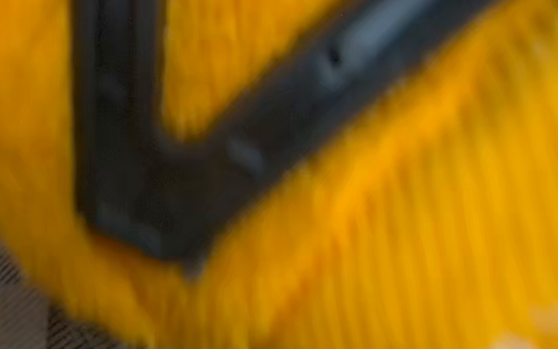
Seen from the camera, point (406, 92) lies at a depth of 2 inches.
The camera depth at point (434, 121) is 2 inches.
Point (536, 256) appears at a camera distance of 2 inches.
